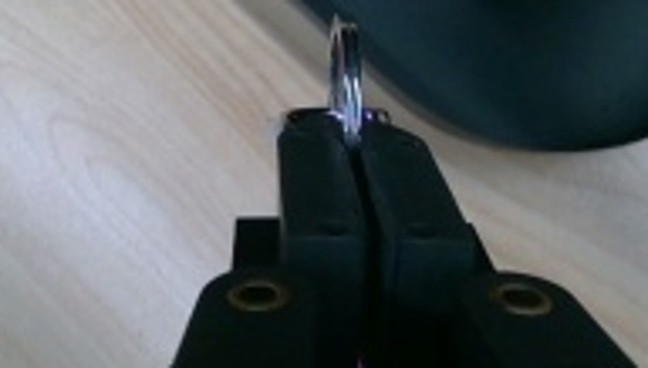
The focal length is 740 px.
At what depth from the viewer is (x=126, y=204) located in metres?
0.264

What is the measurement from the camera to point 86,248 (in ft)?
0.871

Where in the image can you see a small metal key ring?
(345,65)

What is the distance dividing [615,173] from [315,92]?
107mm

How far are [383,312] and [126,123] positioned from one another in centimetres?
20.3

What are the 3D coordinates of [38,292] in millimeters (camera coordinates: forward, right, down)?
(266, -105, 40)

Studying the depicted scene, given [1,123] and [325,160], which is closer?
[325,160]

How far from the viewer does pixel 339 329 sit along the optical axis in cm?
8.0

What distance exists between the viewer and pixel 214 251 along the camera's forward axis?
26.3 centimetres

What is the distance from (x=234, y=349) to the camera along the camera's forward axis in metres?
0.066

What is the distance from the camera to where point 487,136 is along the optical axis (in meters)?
0.255

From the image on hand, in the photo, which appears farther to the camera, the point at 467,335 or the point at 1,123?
the point at 1,123

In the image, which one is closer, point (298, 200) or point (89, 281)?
point (298, 200)

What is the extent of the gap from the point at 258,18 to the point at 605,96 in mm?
124

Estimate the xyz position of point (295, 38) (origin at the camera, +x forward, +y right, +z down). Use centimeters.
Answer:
(26.1, -1.1, -5.2)

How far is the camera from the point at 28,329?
0.875 ft

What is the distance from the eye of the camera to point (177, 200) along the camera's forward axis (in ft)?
0.865

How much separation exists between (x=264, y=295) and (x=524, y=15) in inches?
8.17
